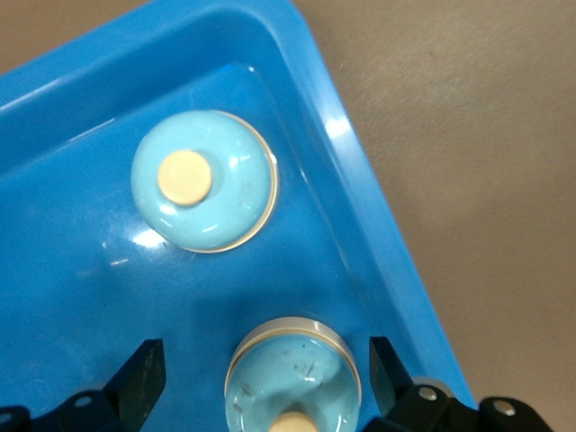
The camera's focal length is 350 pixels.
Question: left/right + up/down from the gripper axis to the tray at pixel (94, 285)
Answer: left 8.7 centimeters and up 2.4 centimeters

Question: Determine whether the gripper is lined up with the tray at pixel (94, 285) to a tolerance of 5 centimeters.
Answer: no

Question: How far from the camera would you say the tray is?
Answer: 17.4 centimeters

